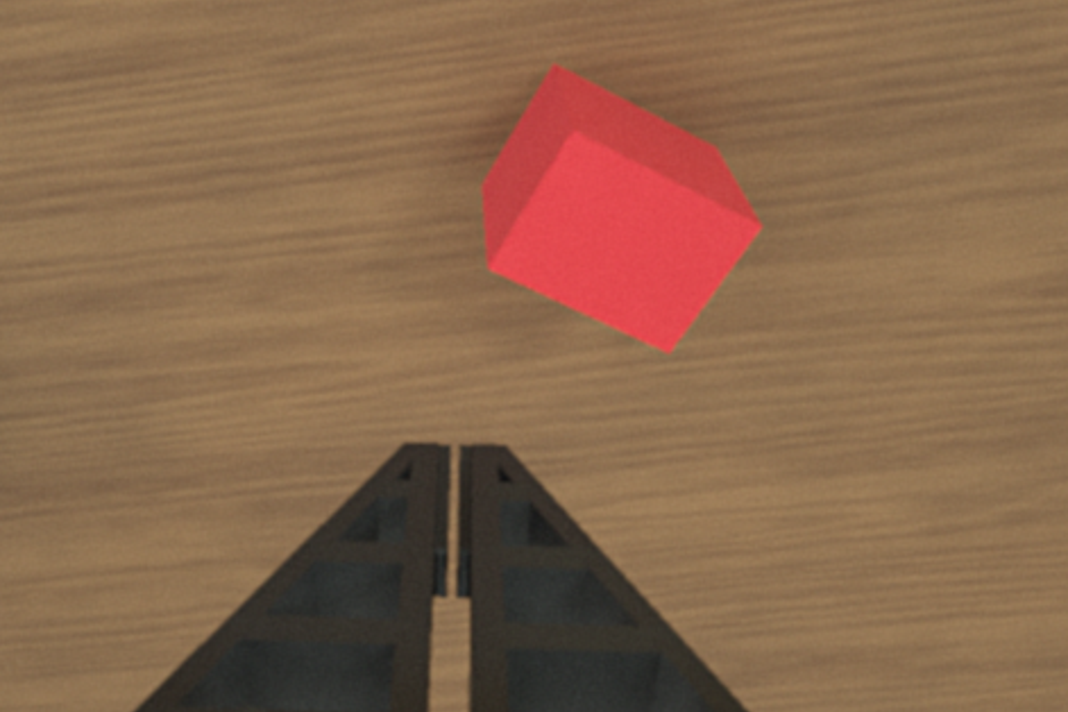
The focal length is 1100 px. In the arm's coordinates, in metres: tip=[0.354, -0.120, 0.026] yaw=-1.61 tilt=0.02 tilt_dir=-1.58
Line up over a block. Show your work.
Block: pixel (613, 212)
Where the gripper would land: (452, 152)
Offset right in the picture ~ 0.031 m
Offset up in the picture ~ 0.005 m (measured parallel to the ground, though from here the point appears below the landing spot)
Picture right, in the arm's axes = (cos(yaw), sin(yaw)) = (cos(-1.61), sin(-1.61)) = (-0.039, -0.999)
Picture up, in the arm's axes = (-sin(yaw), cos(yaw)) = (0.999, -0.039)
Move = offset right * picture right + offset up * picture up = 0.031 * (-0.039, -0.999) + 0.005 * (0.999, -0.039) = (0.004, -0.031) m
New position = tip + move = (0.354, -0.120) + (0.004, -0.031) = (0.358, -0.151) m
Length of the move = sqrt(0.004**2 + (-0.031)**2) = 0.031 m
Already lined up (within 0.02 m)? 0.031 >= 0.02, so no
